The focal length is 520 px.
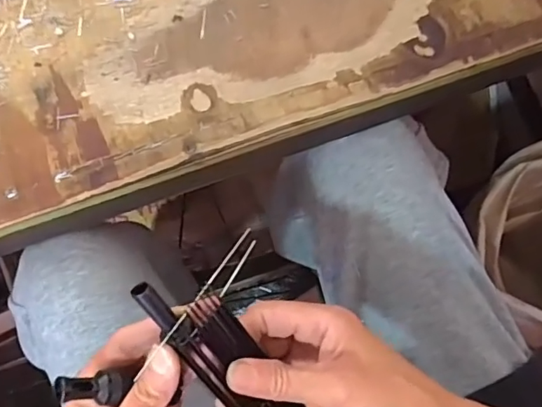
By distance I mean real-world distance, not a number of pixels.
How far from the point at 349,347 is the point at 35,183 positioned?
24.3 centimetres

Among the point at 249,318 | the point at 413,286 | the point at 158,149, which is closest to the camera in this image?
the point at 249,318

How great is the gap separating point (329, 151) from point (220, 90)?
0.104m

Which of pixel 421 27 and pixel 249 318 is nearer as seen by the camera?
pixel 249 318

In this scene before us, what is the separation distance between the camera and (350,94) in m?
0.386

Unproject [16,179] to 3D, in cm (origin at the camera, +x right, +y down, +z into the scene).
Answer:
(-17.9, -1.4, 36.5)

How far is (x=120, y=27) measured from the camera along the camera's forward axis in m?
0.403

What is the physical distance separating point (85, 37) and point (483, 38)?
288 mm

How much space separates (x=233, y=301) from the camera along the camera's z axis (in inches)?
41.47

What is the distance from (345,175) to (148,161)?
0.155 metres

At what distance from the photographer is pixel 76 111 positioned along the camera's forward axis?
382mm

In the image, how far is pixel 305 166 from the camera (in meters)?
0.454

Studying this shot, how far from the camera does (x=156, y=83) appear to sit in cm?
39.0

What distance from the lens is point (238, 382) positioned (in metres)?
0.264

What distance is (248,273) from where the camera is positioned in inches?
41.83

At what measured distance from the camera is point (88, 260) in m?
0.390

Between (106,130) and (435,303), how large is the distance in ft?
0.924

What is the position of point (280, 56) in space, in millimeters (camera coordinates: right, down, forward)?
(5, -103, 396)

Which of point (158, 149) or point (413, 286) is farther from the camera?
point (413, 286)

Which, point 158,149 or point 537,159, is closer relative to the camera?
point 158,149

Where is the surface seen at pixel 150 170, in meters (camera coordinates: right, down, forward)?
(-0.086, -0.021, 0.370)

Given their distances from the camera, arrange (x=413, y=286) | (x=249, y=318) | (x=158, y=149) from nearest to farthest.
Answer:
1. (x=249, y=318)
2. (x=158, y=149)
3. (x=413, y=286)

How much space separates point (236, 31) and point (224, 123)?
0.073 meters
